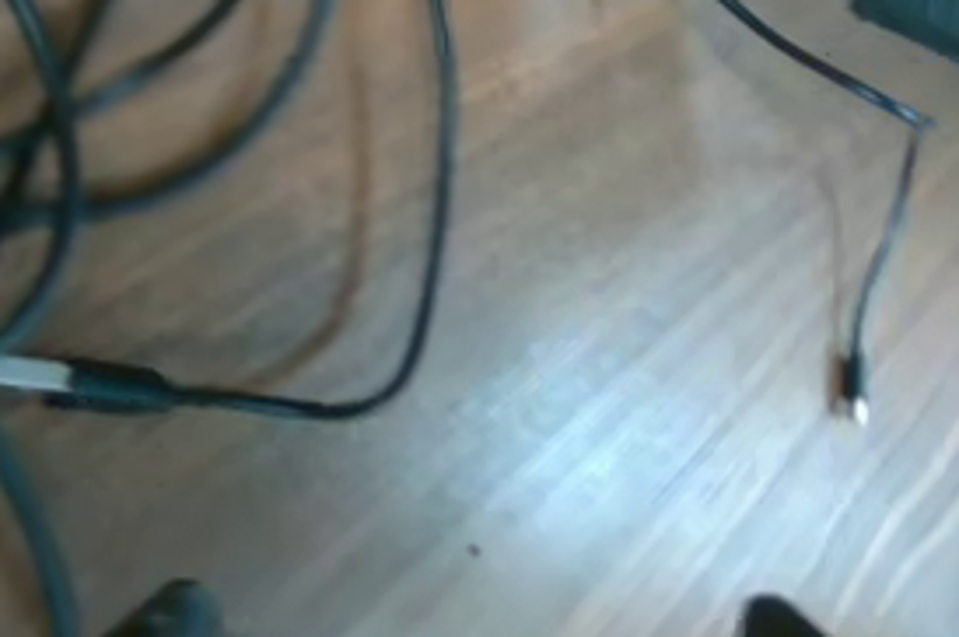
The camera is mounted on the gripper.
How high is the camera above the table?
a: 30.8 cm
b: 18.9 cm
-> b
